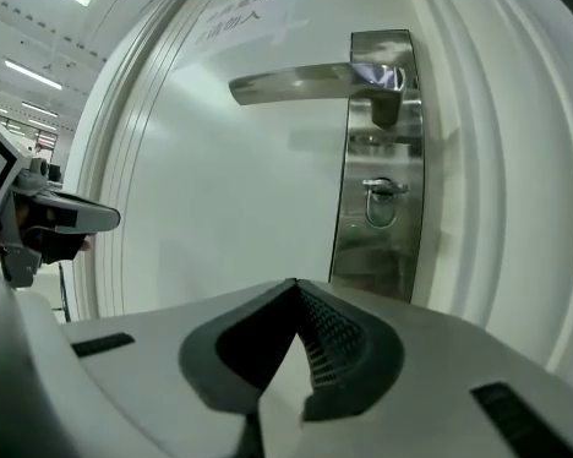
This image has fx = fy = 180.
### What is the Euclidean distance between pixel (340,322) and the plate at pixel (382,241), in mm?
88

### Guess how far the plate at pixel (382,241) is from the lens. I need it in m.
0.140

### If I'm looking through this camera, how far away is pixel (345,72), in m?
0.088

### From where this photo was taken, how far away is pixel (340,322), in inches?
3.0

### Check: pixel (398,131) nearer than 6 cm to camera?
nope

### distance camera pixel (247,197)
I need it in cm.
20.0

